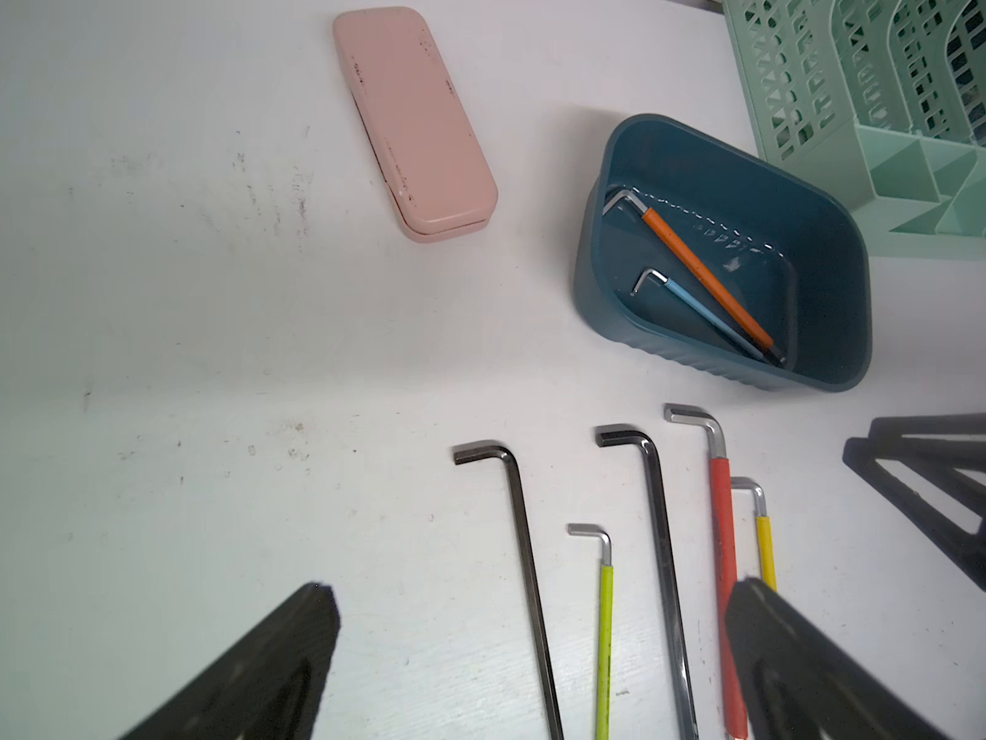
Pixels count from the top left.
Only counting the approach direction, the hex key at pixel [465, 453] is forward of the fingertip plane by 0.16 metres.
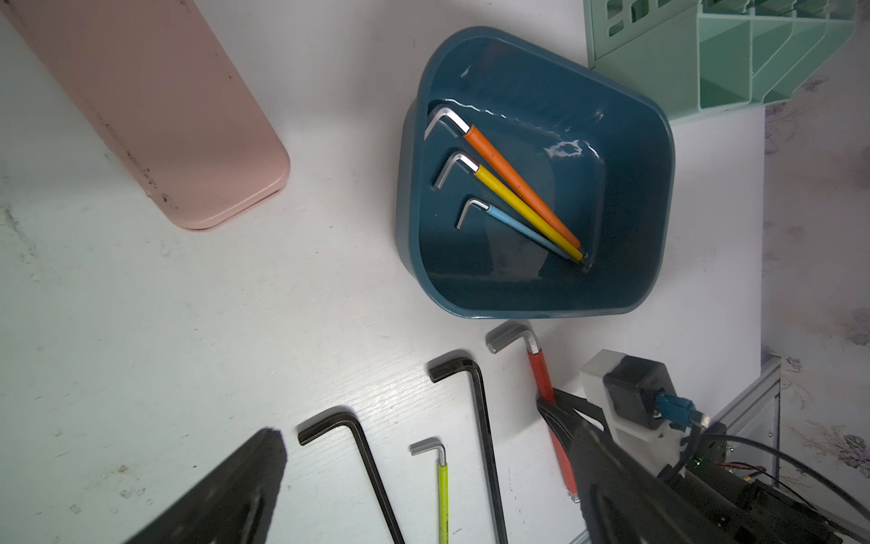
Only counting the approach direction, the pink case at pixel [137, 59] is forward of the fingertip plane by 0.11 metres.
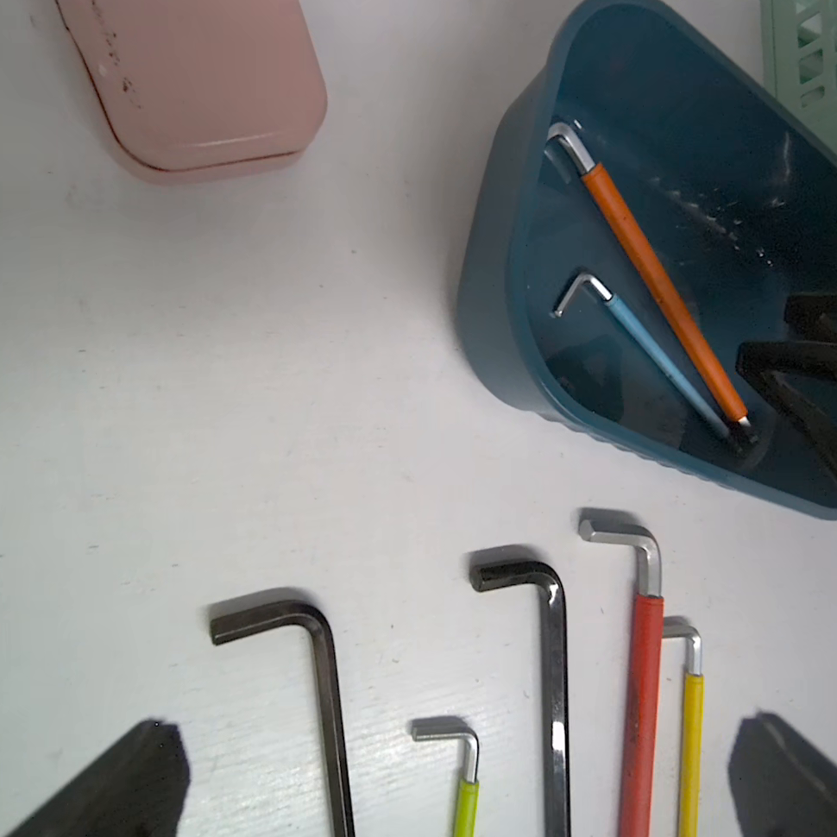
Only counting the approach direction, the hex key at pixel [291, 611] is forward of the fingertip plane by 0.10 metres.
